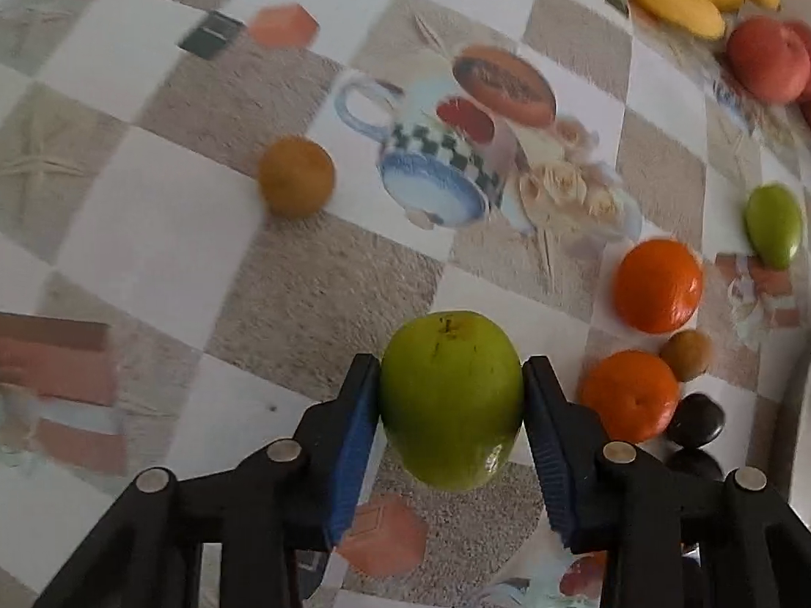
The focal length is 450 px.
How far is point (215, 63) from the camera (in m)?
0.156
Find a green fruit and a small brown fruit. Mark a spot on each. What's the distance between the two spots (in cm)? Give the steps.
Green fruit: at (452, 381), depth ≈ 10.1 cm
Small brown fruit: at (297, 172), depth ≈ 13.4 cm
Offset across the image ≈ 7.2 cm
Depth offset = 13.4 − 10.1 = 3.3 cm
Total distance = √(offset across the image² + depth offset²) = √(7.2² + 3.3²) = 7.9 cm
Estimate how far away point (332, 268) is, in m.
0.151
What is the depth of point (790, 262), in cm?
22.1
